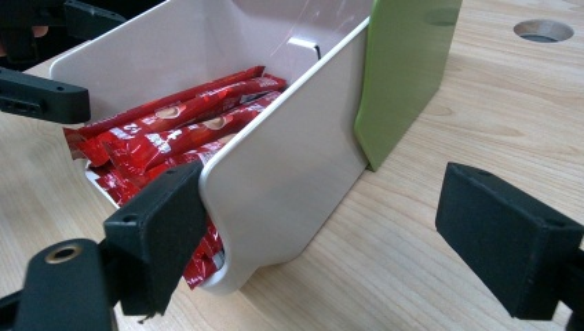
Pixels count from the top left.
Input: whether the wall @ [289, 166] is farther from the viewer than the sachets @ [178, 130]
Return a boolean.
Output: False
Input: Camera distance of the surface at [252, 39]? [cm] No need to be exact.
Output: 23 cm
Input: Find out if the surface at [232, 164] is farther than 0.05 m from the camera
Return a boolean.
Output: True
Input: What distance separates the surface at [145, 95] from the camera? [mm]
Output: 197 mm
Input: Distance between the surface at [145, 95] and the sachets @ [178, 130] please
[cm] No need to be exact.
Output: 4 cm
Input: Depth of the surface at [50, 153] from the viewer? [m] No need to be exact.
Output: 0.29 m
